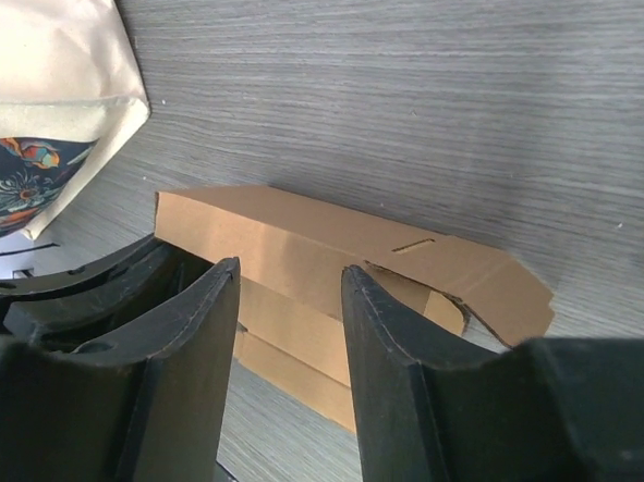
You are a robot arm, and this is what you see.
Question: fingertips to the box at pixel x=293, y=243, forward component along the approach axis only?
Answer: Looks like 2.0 cm.

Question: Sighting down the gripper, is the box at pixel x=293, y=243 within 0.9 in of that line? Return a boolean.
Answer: true

